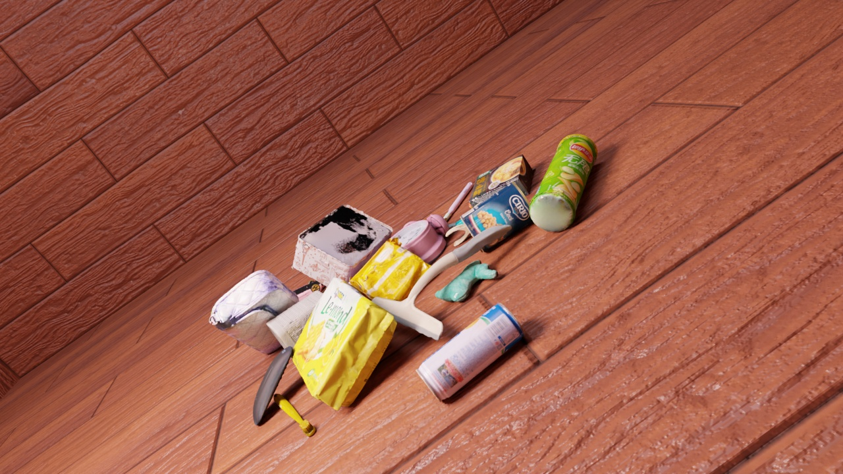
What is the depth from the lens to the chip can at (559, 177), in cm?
99.7
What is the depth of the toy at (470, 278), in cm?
94.5
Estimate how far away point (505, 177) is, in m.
1.183
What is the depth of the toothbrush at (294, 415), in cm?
93.4
